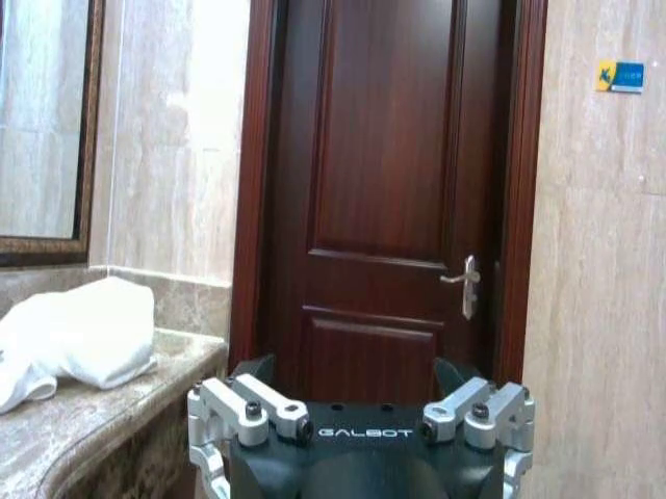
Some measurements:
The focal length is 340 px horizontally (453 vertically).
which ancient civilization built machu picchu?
the inca built it in the 15th century.
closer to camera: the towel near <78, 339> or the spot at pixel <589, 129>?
the towel near <78, 339>
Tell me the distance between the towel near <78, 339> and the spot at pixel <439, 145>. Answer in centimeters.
95.2 centimetres
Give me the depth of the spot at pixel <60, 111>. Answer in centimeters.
95.9 centimetres
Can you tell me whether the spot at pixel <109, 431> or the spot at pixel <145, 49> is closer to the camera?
the spot at pixel <109, 431>
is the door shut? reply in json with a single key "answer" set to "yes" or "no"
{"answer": "yes"}
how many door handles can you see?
just one
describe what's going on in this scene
a gripper with silver metal arms is facing a dark reddish-brown wooden door set in a beige stone-look wall. on the left there's a stone counter with a bunched-up white cloth on it and a framed mirror above. a small blue and yellow sign is on the wall to the right of the door.
